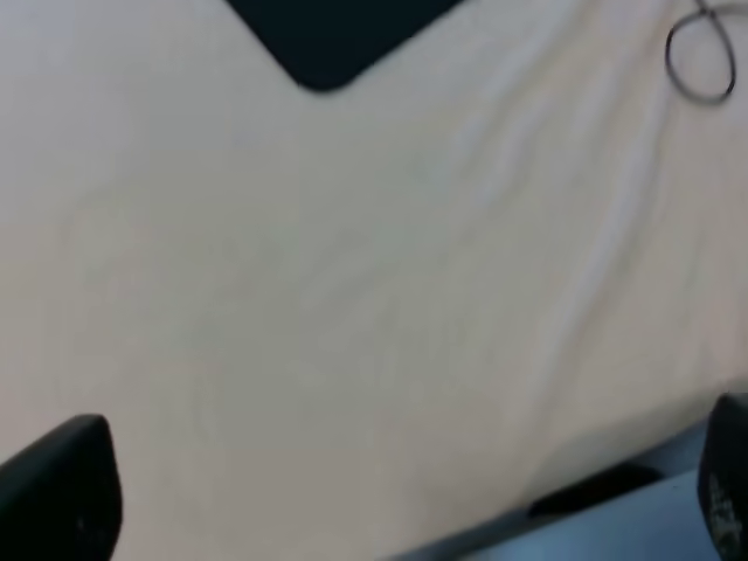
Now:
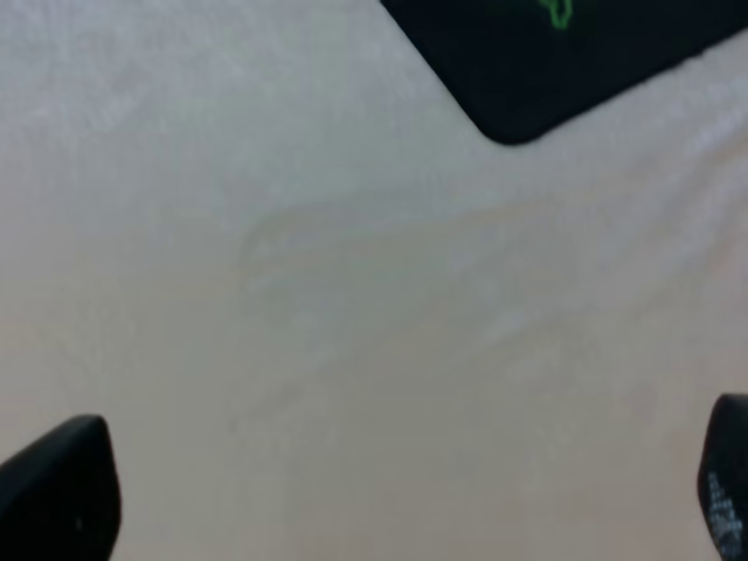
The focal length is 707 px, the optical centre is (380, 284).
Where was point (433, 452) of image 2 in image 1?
[277, 411]
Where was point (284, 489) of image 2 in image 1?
[144, 466]
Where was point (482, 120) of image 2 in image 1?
[292, 65]
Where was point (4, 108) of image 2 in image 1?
out of view
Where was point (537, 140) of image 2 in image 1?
[348, 86]
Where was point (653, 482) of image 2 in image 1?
[464, 405]
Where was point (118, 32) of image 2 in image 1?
out of view
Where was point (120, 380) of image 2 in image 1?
out of view
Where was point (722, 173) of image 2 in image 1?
[522, 105]
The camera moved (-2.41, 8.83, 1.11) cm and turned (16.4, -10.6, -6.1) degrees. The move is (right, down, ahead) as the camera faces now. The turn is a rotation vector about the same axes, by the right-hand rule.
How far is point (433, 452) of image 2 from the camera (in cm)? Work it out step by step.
Match in image 1: (277, 411)
Lens distortion: small
Corrected for the turn = (277, 411) rotated by (-16.4, 10.6, 6.1) degrees = (380, 629)
Shift in y = 629 - 452 = 177 px
Pixels from centre = 629 - 284 = 345 px
Depth = (focal length · move down - pixels from centre · move ahead) / shift = (707 · 8.83 - 345 · 1.11) / 177 = (6242.81 - 382.95) / 177 = 5859.86 / 177 = 33.1 cm
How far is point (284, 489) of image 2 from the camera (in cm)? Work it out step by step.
Match in image 1: (144, 466)
Lens distortion: small
Corrected for the turn = (144, 466) rotated by (-16.4, 10.6, 6.1) degrees = (234, 668)
Shift in y = 668 - 489 = 179 px
Pixels from centre = 668 - 284 = 384 px
Depth = (focal length · move down - pixels from centre · move ahead) / shift = (707 · 8.83 - 384 · 1.11) / 179 = (6242.81 - 426.24) / 179 = 5816.57 / 179 = 32.5 cm
